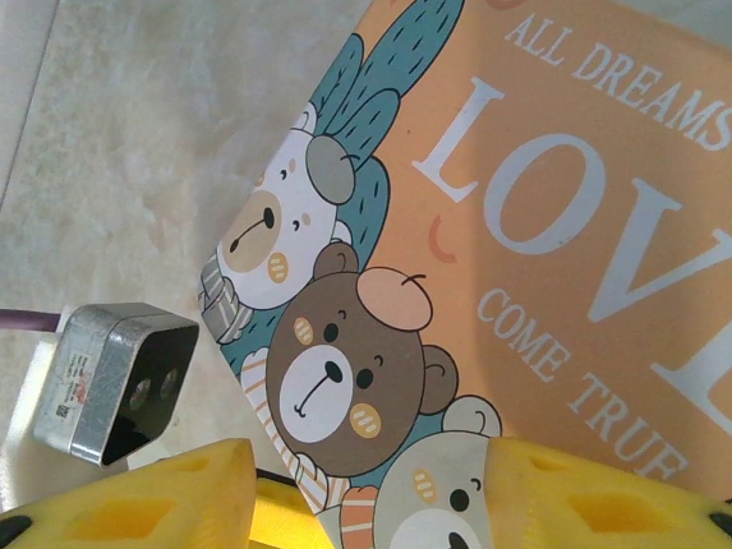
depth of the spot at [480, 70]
11.1 centimetres

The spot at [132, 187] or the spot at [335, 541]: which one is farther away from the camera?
the spot at [132, 187]

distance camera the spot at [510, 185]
10.3 centimetres

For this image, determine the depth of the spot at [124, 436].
14.7 centimetres

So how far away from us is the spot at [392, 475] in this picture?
11.1 centimetres

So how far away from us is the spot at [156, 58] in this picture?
36.0 centimetres

